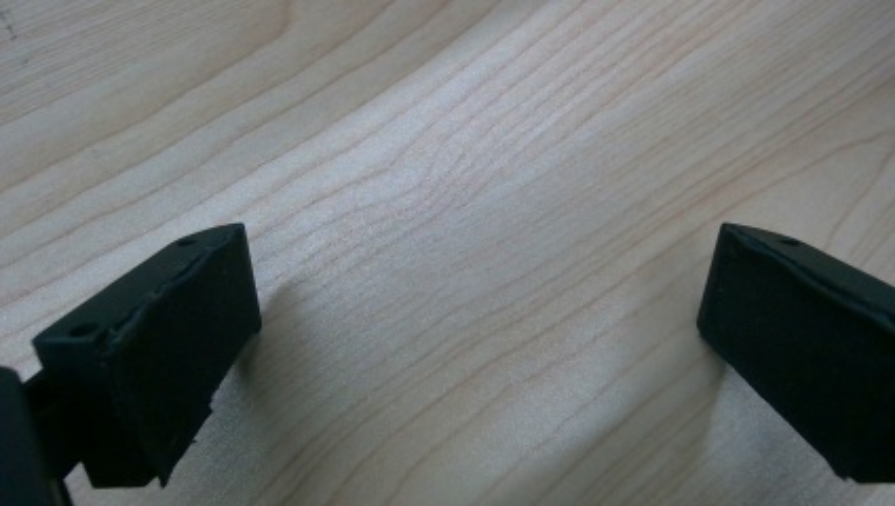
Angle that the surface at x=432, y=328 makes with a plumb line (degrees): 90 degrees
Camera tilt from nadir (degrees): 22 degrees
